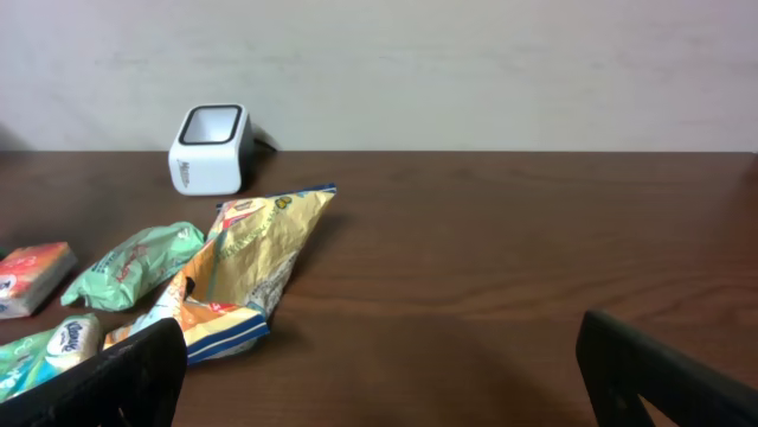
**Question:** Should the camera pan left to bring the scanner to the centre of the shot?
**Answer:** yes

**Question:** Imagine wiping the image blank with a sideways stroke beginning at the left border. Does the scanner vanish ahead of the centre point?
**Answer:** yes

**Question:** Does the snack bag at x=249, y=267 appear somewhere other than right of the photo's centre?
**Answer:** yes

